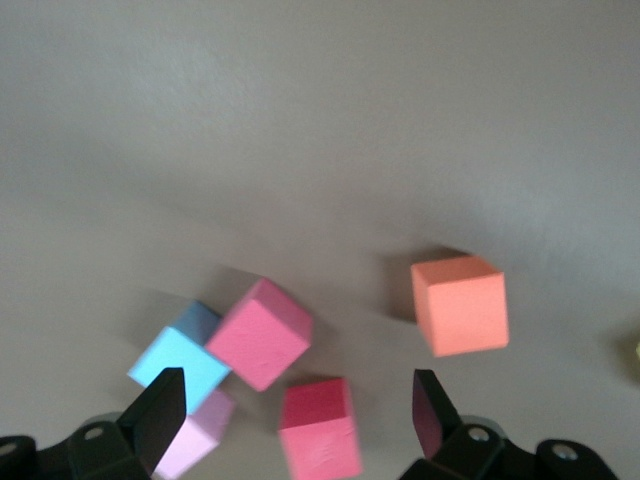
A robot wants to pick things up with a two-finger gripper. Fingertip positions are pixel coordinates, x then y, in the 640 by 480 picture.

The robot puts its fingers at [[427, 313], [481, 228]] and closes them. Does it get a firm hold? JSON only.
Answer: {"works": false, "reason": "finger_hits_object"}

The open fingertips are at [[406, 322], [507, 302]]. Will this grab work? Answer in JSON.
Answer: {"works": true}

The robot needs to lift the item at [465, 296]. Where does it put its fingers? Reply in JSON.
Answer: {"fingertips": [[405, 310], [506, 293]]}

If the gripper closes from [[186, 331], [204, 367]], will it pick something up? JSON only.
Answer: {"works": false, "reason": "too_narrow"}

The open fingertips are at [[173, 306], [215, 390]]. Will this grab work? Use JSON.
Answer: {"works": true}

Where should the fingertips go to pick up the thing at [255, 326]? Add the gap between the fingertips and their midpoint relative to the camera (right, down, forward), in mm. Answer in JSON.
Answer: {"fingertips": [[187, 300], [230, 377]], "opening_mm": 82, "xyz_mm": [-101, 85, 343]}

